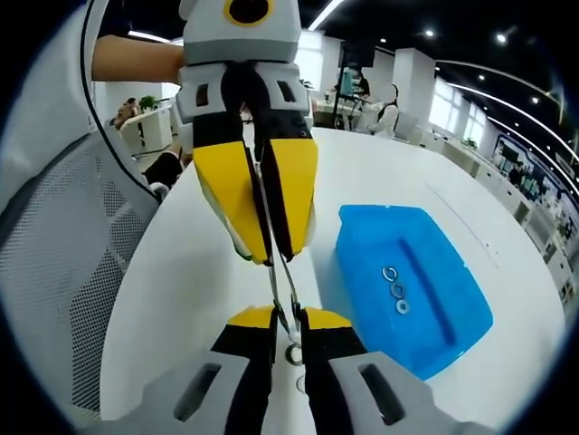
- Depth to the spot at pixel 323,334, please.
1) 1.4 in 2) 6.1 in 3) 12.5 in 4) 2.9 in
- 4
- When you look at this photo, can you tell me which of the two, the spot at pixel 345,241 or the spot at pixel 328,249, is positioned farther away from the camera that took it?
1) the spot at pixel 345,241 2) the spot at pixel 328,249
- 2
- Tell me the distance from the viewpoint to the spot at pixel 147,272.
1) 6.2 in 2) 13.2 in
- 1
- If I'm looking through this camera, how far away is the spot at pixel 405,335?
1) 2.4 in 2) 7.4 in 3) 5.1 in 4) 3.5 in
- 3
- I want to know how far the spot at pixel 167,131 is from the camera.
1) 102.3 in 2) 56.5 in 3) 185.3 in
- 1
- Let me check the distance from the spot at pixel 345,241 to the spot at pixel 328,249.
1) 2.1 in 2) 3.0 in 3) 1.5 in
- 3
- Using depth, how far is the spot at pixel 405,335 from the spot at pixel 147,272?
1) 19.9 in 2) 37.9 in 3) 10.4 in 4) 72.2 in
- 3
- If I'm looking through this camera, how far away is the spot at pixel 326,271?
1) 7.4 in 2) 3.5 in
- 1
